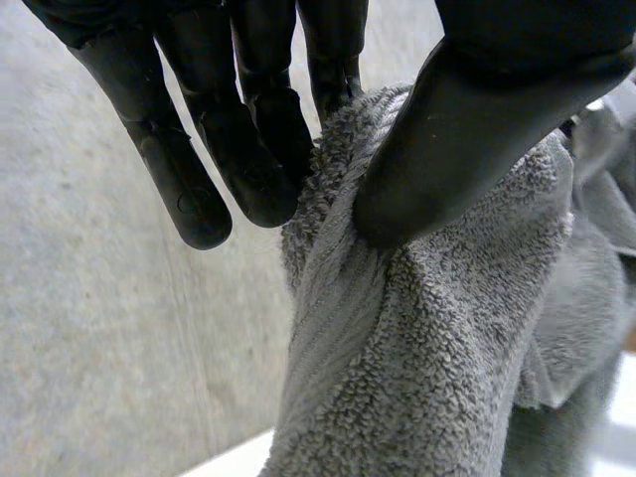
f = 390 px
what depth is point column 281, row 340 at 75.4 cm
Estimate how far from the lens point column 70, row 299 is. 57.2 cm
What's the range from the camera to point column 34, row 161? 56.7 cm
Would you say point column 164, row 416 sits under 100 cm away from the camera? Yes
please estimate depth for point column 287, row 333 76.3 cm
Let me know the depth of point column 84, row 297. 58.3 cm
